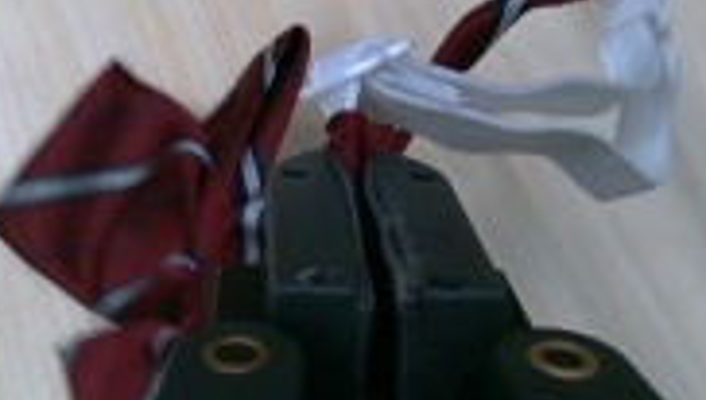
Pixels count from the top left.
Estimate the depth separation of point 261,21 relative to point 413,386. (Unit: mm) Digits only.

168

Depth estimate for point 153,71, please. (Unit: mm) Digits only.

242

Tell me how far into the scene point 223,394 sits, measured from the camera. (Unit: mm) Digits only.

65

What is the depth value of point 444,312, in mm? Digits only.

75

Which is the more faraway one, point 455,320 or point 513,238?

point 513,238

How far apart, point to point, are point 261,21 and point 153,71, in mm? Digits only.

35

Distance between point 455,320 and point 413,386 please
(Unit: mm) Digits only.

7

